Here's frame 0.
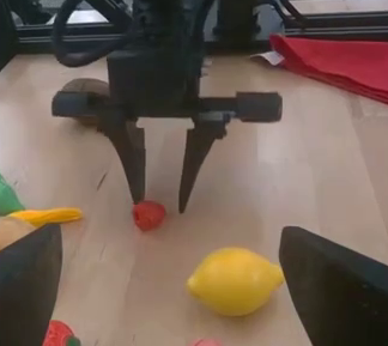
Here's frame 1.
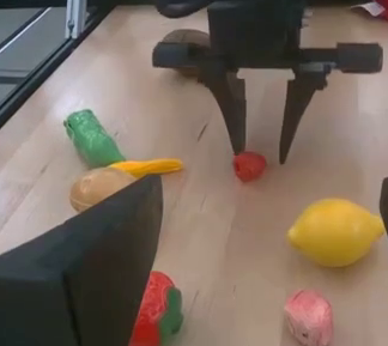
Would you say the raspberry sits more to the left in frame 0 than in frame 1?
yes
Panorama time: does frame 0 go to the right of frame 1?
yes
